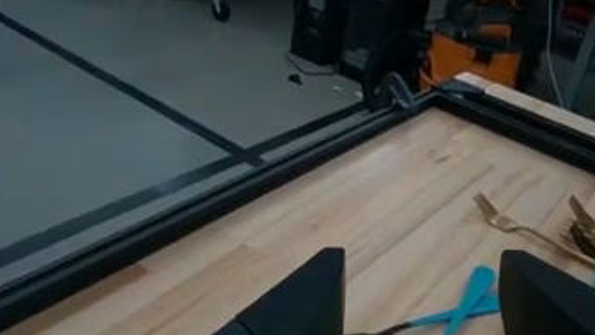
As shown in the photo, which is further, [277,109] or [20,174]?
[277,109]

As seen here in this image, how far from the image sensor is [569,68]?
3188mm

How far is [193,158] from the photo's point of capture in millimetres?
2236

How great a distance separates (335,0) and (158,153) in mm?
1471

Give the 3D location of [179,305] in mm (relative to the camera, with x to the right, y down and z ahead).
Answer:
(-83, 100, 426)

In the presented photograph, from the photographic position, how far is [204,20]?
145.02 inches

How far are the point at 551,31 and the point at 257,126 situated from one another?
4.994 ft

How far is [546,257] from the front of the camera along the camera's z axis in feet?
1.705

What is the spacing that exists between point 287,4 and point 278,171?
3827 mm

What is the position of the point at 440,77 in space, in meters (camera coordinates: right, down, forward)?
(0.709, -0.448, 2.792)

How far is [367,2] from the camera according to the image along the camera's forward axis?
118.64 inches

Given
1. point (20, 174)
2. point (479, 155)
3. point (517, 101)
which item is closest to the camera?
point (479, 155)

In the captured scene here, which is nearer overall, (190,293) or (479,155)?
(190,293)

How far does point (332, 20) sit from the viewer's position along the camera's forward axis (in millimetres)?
3224

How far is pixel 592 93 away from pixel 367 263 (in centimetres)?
303.1

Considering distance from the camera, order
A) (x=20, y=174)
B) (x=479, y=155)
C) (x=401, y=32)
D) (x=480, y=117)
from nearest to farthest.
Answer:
1. (x=479, y=155)
2. (x=480, y=117)
3. (x=20, y=174)
4. (x=401, y=32)

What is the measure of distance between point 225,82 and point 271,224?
2.444 meters

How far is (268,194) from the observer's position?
1.848 ft

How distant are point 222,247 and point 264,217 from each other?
0.192 ft

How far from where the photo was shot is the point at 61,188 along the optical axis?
1976mm

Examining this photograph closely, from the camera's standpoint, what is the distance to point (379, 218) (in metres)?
0.548

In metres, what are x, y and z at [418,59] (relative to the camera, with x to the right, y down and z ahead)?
(0.652, -0.579, 3.032)

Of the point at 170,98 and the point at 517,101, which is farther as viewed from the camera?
the point at 170,98
